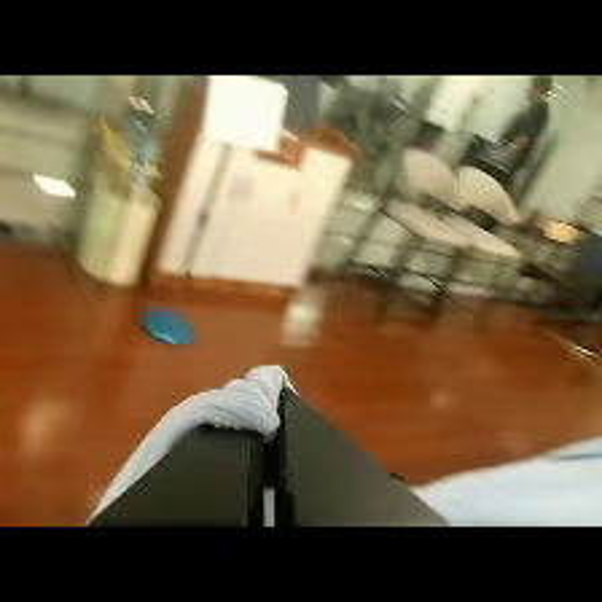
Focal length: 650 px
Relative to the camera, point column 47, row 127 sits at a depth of 2.47 m.
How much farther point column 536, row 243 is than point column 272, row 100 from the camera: 1.77 m.
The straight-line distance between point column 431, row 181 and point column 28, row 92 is 2.02 m.
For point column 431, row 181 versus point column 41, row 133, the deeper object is point column 431, row 181.
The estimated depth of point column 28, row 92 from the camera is 2.38 m.
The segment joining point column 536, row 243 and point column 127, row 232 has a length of 2.70 m.
